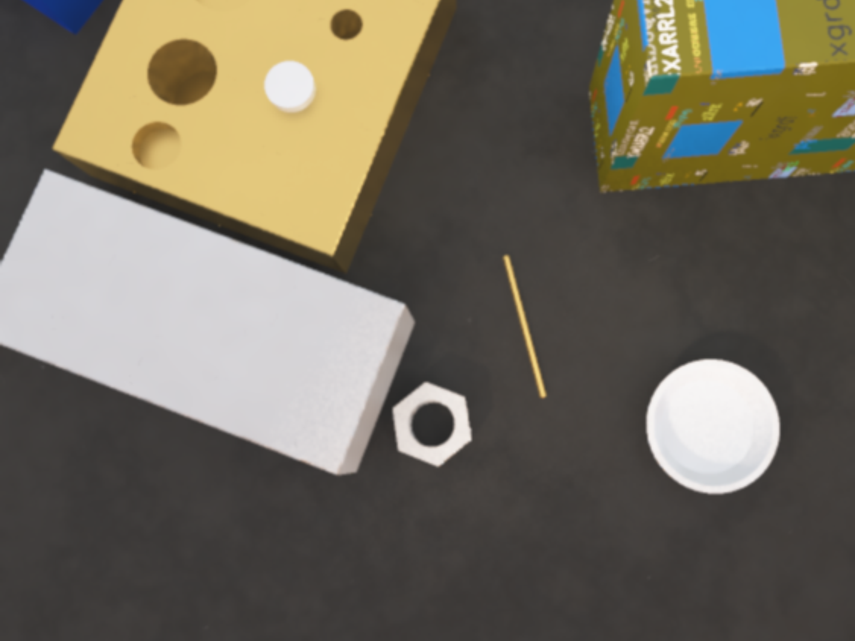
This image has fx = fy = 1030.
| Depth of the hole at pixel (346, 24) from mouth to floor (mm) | 24 |
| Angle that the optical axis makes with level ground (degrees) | 82 |
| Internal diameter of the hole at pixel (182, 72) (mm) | 31 |
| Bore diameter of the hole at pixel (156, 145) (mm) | 22 |
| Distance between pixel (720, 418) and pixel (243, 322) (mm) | 216 |
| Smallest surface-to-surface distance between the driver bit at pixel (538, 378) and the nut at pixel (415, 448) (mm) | 33 |
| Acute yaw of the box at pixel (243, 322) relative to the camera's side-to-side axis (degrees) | 21 |
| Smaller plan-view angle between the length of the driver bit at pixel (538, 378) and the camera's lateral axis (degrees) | 76 |
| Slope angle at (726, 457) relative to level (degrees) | 1 |
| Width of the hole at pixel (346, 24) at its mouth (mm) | 15 |
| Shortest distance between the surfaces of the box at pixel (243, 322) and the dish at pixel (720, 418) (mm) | 113 |
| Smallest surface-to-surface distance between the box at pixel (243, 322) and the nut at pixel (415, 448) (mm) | 7 |
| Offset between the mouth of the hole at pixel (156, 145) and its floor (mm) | 10 |
